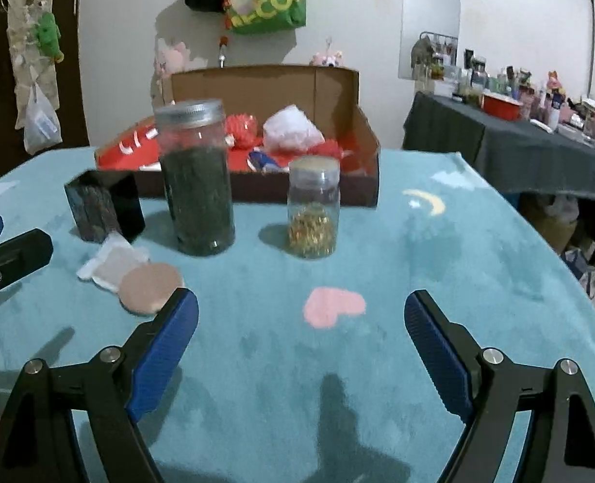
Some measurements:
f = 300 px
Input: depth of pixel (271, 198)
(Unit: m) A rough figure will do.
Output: 0.33 m.
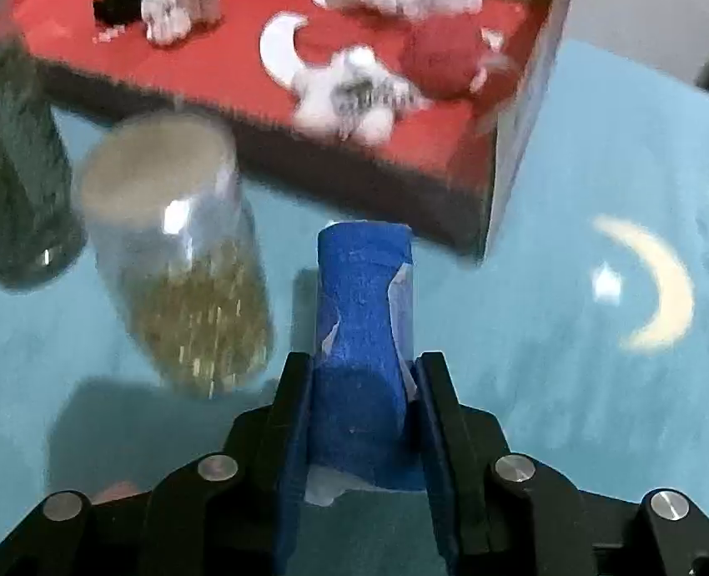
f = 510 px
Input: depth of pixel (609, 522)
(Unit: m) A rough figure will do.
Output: 0.07 m.
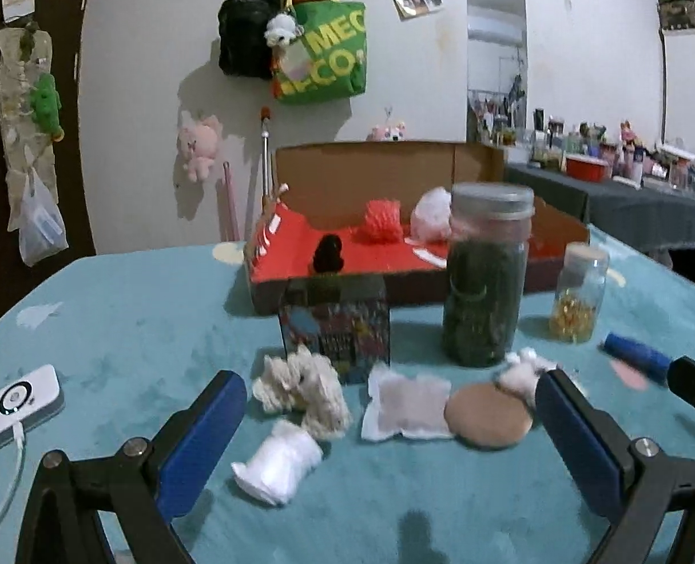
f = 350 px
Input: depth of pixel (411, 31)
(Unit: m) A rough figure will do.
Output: 1.11 m.
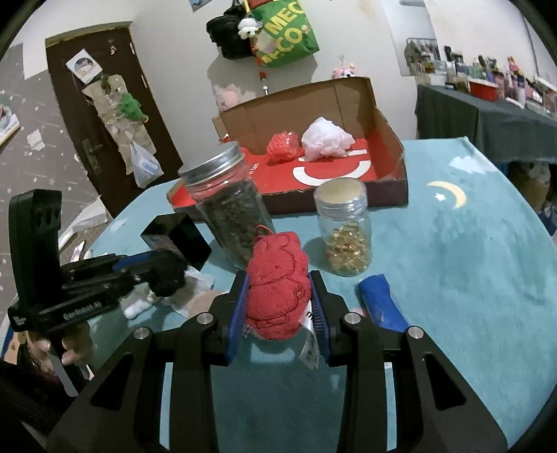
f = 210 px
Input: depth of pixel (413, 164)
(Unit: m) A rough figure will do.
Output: 0.29 m.
